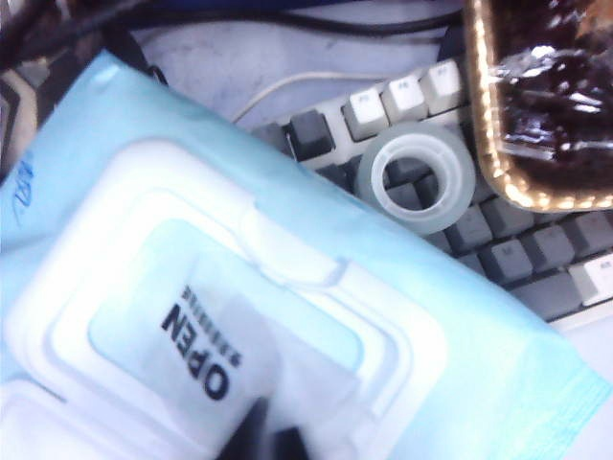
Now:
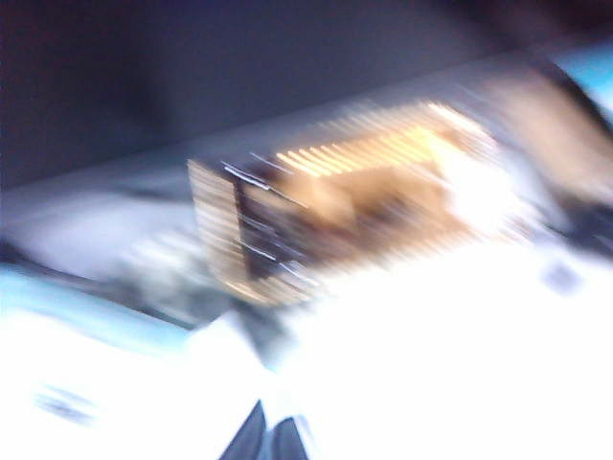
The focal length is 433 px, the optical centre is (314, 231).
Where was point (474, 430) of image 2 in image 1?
out of view
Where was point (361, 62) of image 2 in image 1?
out of view
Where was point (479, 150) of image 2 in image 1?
out of view
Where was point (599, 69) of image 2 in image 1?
out of view
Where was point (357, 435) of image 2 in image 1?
out of view
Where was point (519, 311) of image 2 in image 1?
out of view
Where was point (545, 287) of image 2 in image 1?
out of view
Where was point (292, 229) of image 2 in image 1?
out of view
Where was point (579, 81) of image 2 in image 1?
out of view
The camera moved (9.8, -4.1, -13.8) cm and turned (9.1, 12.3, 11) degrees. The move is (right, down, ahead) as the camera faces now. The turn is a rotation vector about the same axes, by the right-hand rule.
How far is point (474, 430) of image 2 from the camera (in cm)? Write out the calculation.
In image 1: out of view, so can't triangulate
Depth by eye ≈ 33.9 cm
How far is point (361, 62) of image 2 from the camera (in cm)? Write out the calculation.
In image 1: out of view, so can't triangulate
Depth by eye ≈ 22.6 cm
